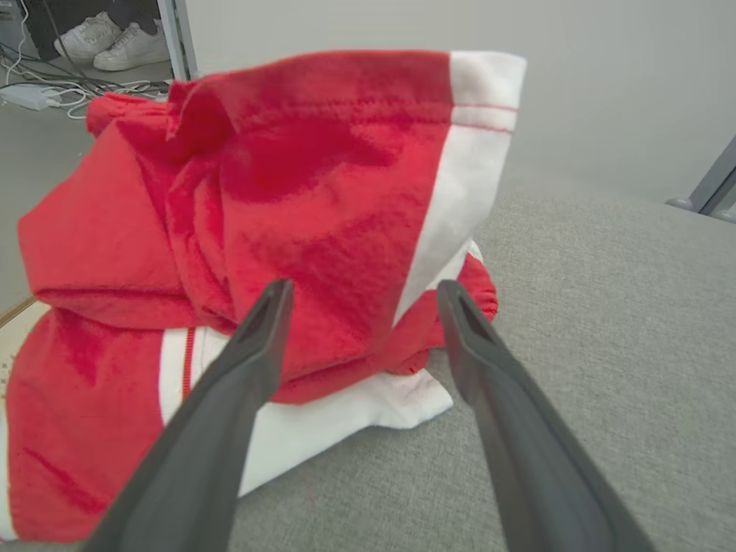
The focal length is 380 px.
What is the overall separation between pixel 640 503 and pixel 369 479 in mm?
116

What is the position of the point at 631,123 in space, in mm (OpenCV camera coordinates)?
(411, -238, 556)

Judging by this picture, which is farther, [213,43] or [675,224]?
[213,43]

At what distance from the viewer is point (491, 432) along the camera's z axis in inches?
2.74

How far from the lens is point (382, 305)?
0.378ft

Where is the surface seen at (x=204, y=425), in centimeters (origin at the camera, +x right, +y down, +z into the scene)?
(-2.8, 2.5, 6.5)

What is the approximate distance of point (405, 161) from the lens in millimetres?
99

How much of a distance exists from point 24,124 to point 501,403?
159.4 cm

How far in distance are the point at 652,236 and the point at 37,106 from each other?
1.643 metres

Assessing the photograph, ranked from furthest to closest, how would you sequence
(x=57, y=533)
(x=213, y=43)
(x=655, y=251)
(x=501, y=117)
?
(x=213, y=43) → (x=655, y=251) → (x=57, y=533) → (x=501, y=117)

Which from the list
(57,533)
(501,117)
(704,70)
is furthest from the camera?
(704,70)

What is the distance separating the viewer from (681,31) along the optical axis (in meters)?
0.462

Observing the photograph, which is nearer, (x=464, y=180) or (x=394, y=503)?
(x=464, y=180)

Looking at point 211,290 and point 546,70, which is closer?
point 211,290

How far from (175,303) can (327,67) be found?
11.1cm

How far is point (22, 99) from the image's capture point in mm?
1169

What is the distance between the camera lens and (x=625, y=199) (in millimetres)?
352

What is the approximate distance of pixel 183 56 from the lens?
0.820 m

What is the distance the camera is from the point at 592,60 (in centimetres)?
52.6

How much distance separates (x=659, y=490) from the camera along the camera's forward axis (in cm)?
15.9

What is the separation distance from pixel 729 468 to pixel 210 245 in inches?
9.79

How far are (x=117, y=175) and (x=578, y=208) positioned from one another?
0.341 meters

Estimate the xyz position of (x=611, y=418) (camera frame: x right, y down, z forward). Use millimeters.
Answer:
(119, 70, 181)
